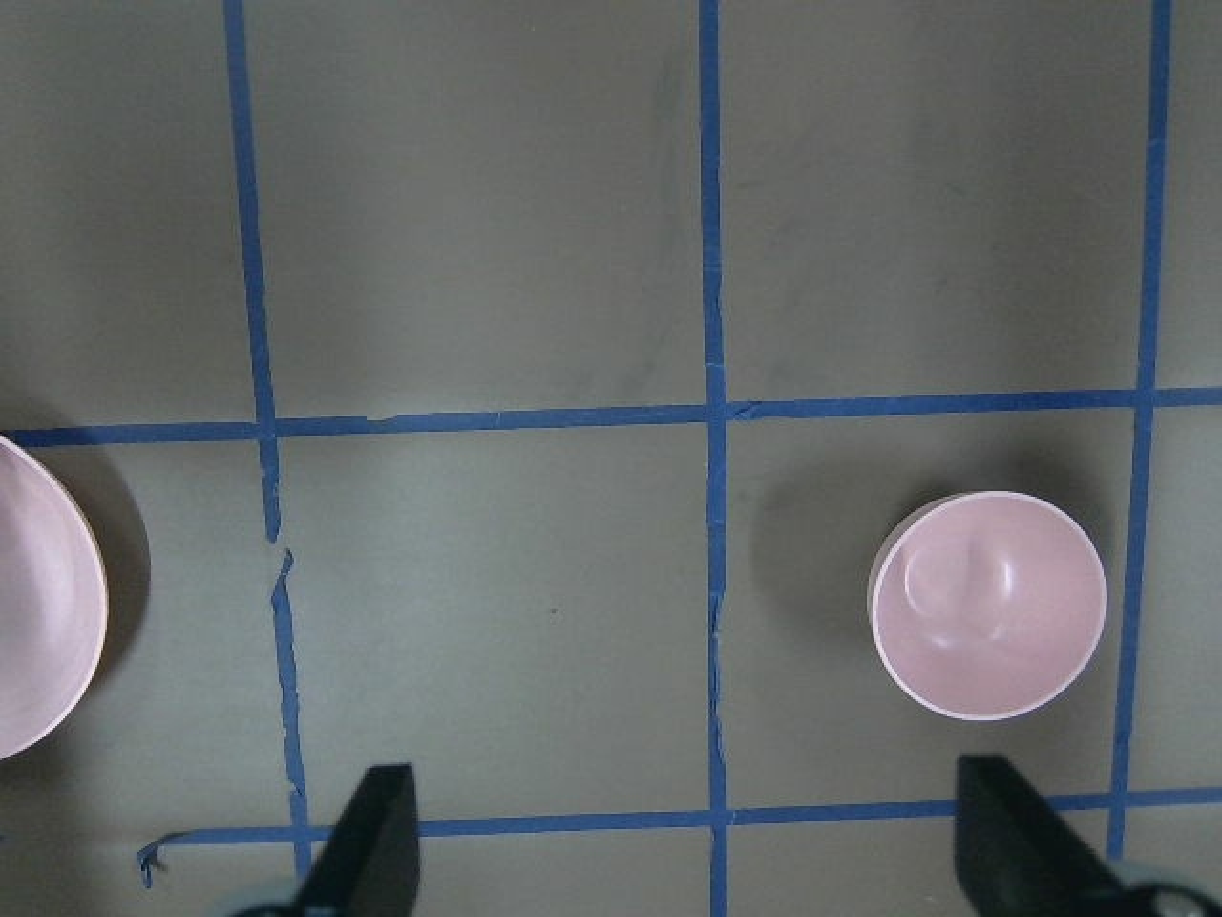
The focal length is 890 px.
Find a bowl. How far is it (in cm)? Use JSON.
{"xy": [986, 581], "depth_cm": 49.4}
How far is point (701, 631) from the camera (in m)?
0.499
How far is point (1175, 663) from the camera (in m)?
0.509
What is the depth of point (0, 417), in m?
0.472
